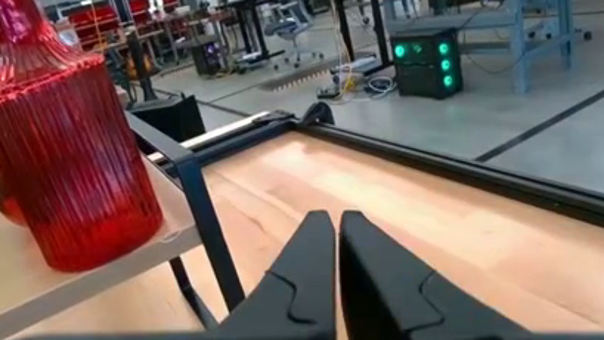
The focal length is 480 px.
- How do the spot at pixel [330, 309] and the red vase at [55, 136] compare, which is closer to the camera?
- The spot at pixel [330, 309].
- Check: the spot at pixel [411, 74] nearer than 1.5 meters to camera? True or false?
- False.
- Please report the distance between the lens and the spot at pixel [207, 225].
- ~0.234 meters.
